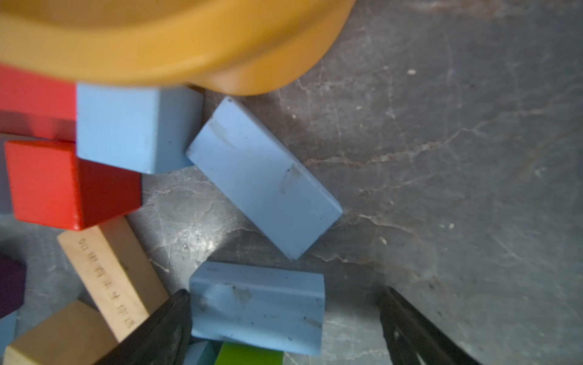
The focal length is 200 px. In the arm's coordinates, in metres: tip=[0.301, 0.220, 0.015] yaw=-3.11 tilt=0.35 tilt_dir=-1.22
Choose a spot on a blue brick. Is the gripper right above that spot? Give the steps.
Blue brick: at (257, 313)
Spot straight below the gripper: (286, 297)
Offset right in the image ≈ -0.011 m
Offset up in the image ≈ -0.002 m
Image right, in the arm's axes = (cos(yaw), sin(yaw)) = (cos(-3.11), sin(-3.11)) = (-1.000, -0.032)
Image up, in the arm's axes = (-sin(yaw), cos(yaw)) = (0.032, -1.000)
Move = offset right × image right + offset up × image up = -0.011 × (-1.000, -0.032) + (-0.002) × (0.032, -1.000) = (0.011, 0.002) m
Goal = tip + move = (0.301, 0.220) + (0.011, 0.002) = (0.312, 0.222) m
Length of the move = √(0.011² + 0.002²) = 0.011 m
Lined up (within 0.02 m)? 0.011 < 0.02, so yes
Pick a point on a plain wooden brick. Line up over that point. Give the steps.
Plain wooden brick: at (107, 284)
Spot straight below the gripper: (286, 297)
Offset right in the image ≈ -0.085 m
Offset up in the image ≈ 0.004 m
Image right, in the arm's axes = (cos(yaw), sin(yaw)) = (cos(-3.11), sin(-3.11)) = (-1.000, -0.032)
Image up, in the arm's axes = (-sin(yaw), cos(yaw)) = (0.032, -1.000)
Move = offset right × image right + offset up × image up = -0.085 × (-1.000, -0.032) + 0.004 × (0.032, -1.000) = (0.085, -0.001) m
Goal = tip + move = (0.301, 0.220) + (0.085, -0.001) = (0.386, 0.219) m
Length of the move = √(0.085² + (-0.001)²) = 0.085 m
Lined up to begin with (within 0.02 m)? 0.085 ≥ 0.02, so no
